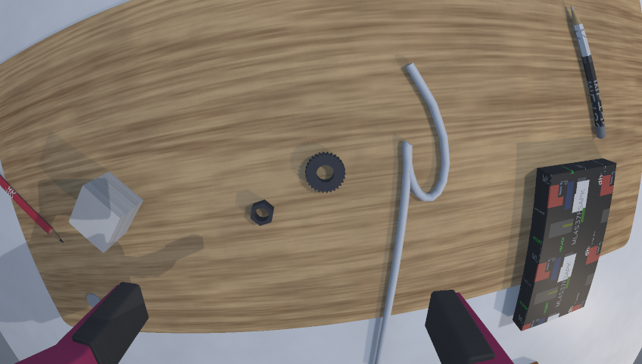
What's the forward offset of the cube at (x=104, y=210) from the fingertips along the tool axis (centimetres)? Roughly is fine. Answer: Around 12 cm
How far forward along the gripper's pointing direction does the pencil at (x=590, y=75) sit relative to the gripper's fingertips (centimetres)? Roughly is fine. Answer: Around 15 cm
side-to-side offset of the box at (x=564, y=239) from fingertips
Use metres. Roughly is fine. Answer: Right: 0.24 m
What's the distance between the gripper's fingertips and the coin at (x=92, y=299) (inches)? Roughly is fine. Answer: Around 12 in
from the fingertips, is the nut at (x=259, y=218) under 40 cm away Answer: Yes
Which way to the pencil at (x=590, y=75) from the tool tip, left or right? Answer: Right
